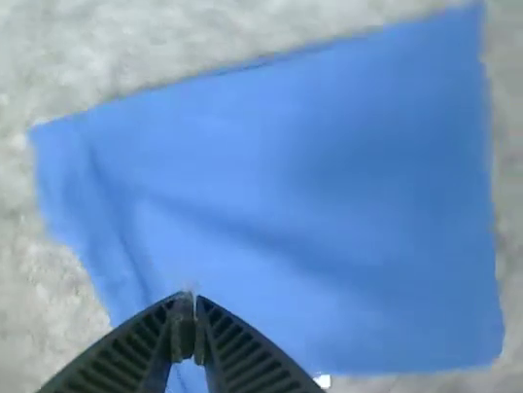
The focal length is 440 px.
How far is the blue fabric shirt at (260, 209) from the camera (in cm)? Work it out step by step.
Physical size ≈ 19.5 cm
Edges: (53, 234), (490, 183)
Size in the image = √((490 - 53)² + (234 - 183)²) = 440 px
Depth = focal length · physical size / size in the image = 440 · 19.5 / 440 = 19.5 cm
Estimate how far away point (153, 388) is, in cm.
10.2
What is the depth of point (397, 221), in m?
0.20
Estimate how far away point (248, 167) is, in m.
0.19
